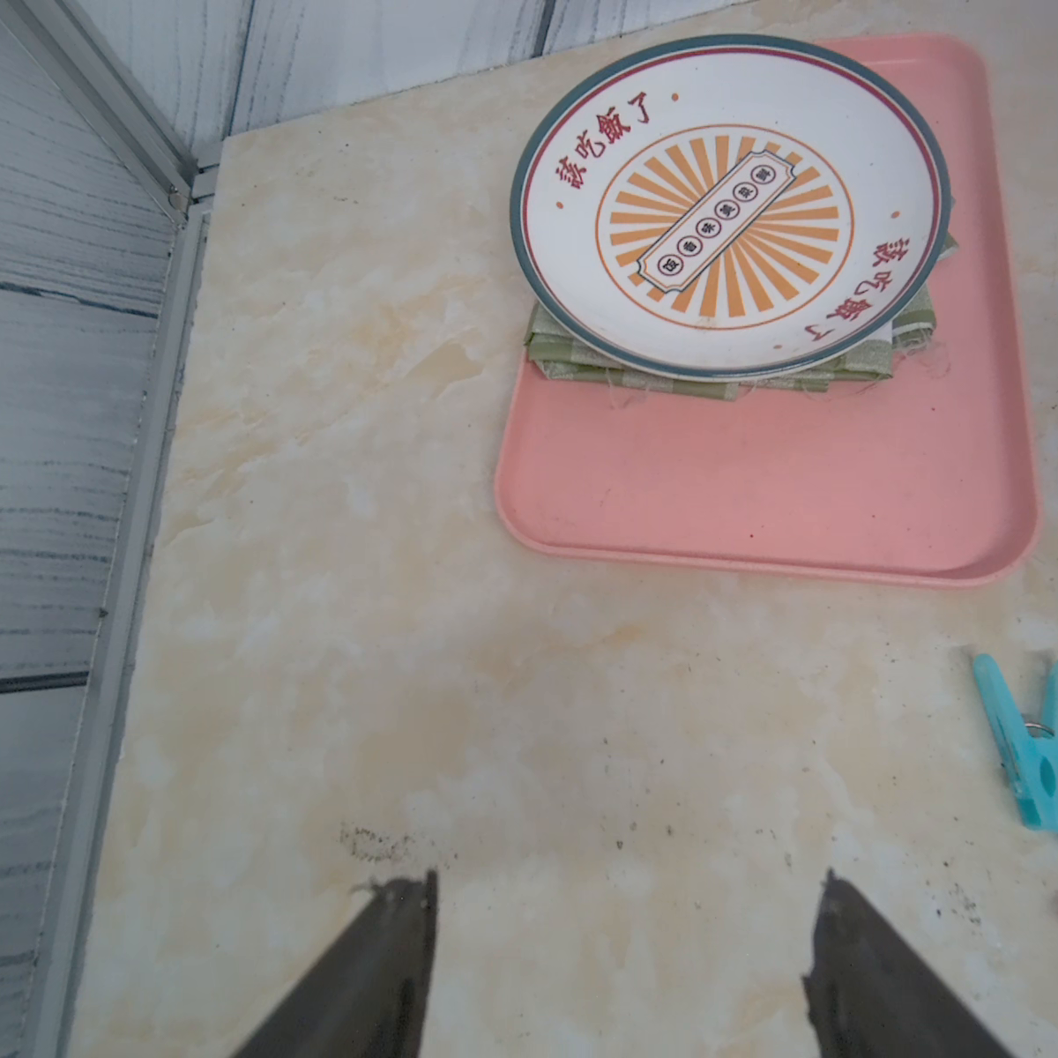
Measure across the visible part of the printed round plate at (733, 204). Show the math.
Actual size ~ 19.4 cm
Edges: (516, 248), (943, 166)
Apparent size = sqrt((943 - 516)**2 + (248 - 166)**2) = 435 px
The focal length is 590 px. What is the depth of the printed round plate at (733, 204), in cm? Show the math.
Depth = focal length * actual size / apparent size = 590 * 19.4 / 435 = 26.3 cm
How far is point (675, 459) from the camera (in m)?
0.262
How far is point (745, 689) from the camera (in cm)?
22.4
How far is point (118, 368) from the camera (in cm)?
38.5
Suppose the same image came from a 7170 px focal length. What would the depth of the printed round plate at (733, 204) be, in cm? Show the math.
Depth = focal length * actual size / apparent size = 7170 * 19.4 / 435 = 319.8 cm
